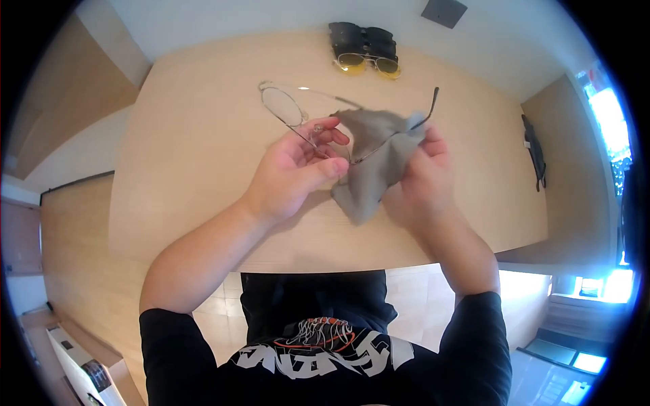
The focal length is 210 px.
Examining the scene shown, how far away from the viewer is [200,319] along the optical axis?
85.9 centimetres

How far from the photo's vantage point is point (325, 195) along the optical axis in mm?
296

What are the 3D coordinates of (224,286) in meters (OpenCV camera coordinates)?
(-0.504, 0.378, 0.991)

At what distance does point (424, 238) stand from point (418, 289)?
3.292 feet

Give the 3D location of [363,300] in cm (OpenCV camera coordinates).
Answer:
(11.6, 21.8, 50.2)

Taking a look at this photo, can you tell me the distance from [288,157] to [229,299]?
105.1cm

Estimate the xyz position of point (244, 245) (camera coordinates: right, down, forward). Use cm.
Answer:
(-9.0, 3.5, 23.8)

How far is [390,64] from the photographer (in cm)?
38.0

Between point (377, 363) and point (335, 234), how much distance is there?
20.0 cm

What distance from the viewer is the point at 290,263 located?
0.285 m

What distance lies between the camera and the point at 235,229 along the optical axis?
0.220 meters

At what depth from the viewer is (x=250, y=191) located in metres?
0.213

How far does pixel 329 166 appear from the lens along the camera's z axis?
205mm

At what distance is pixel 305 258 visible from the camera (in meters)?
0.287

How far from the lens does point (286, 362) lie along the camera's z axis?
0.238 meters
